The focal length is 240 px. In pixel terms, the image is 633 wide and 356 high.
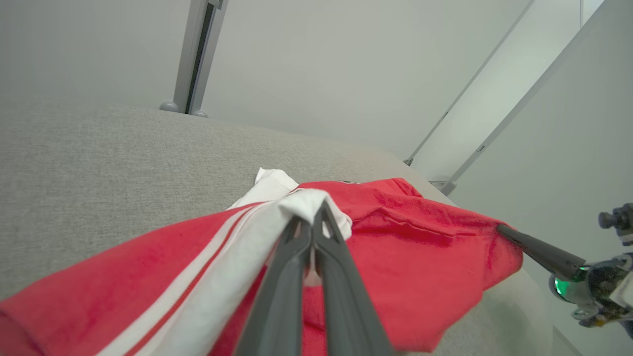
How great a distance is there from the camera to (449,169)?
1.21m

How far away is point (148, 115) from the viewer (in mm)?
277

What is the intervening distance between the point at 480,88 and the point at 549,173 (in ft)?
1.47

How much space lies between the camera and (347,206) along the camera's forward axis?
0.25 metres

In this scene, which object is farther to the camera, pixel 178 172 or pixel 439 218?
pixel 439 218

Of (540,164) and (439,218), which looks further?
(540,164)

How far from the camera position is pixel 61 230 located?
0.13m

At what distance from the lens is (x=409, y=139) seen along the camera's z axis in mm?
1134

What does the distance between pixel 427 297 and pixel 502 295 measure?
24.0cm

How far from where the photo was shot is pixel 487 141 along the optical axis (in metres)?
1.07

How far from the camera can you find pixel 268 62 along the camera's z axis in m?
0.60

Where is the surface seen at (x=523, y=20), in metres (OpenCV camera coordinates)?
(0.816, -0.669, 0.892)

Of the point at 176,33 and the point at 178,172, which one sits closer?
the point at 178,172

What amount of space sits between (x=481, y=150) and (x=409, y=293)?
1.15 m

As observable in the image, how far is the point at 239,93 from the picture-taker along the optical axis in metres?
0.62

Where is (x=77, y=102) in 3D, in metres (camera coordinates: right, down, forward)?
(-0.248, -0.090, 0.235)

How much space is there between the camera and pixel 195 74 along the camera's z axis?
555 millimetres

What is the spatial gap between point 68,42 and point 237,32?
31.2 cm

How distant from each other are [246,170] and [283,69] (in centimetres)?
47.0

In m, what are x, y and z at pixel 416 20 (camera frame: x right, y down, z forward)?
(0.303, -0.514, 0.712)

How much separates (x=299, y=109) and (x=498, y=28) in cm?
87.2

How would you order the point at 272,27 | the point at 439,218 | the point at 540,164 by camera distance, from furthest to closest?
the point at 540,164, the point at 272,27, the point at 439,218

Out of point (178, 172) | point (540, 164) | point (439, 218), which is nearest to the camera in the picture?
point (178, 172)
